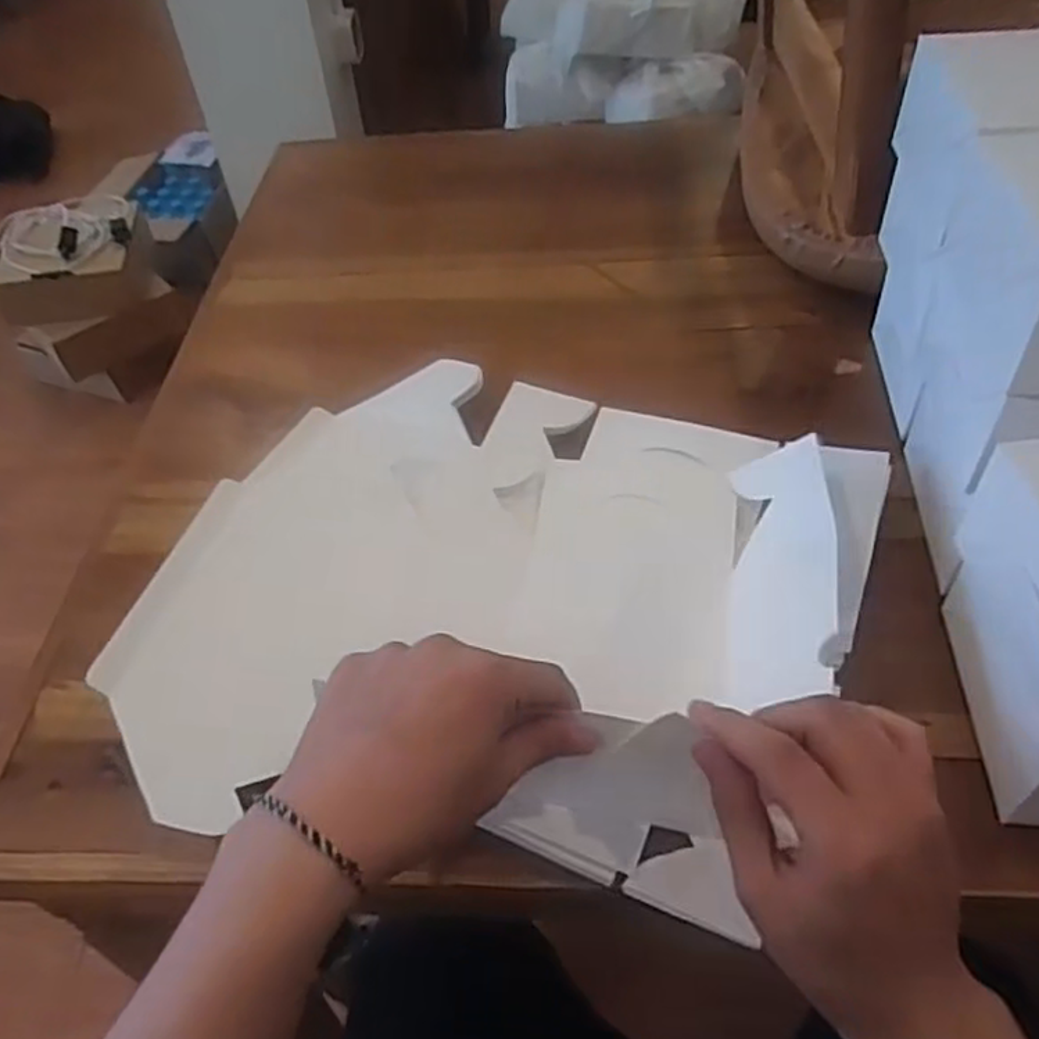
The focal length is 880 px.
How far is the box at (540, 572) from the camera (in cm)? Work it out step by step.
Opposite edges: (171, 556), (834, 693)
True size ≈ 38.0 cm
Size in the image = √((834 − 171)² + (693 − 556)²) = 677 px
Distance from the camera = focal length × true size / size in the image = 880 × 38.0 / 677 = 49.4 cm
